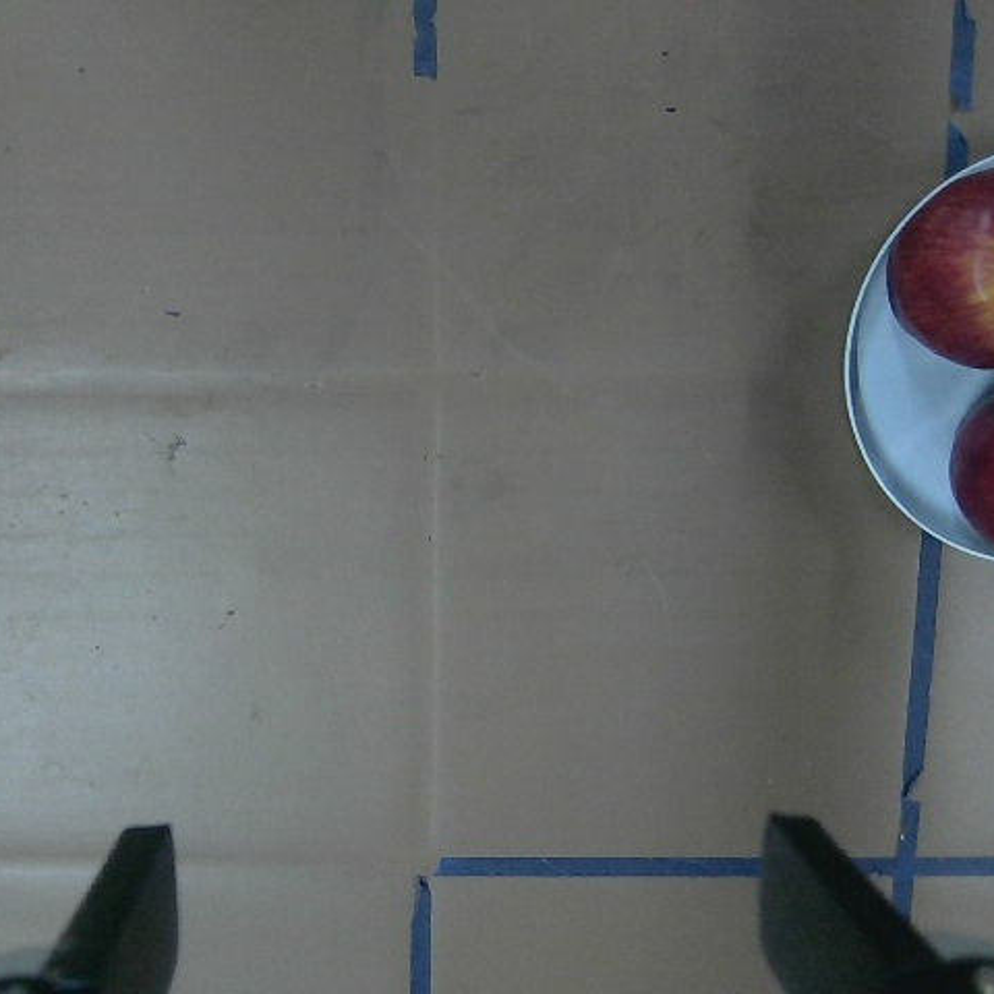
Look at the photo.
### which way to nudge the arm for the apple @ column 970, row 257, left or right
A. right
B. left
A.

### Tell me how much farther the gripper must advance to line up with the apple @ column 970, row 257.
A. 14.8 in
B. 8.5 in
B.

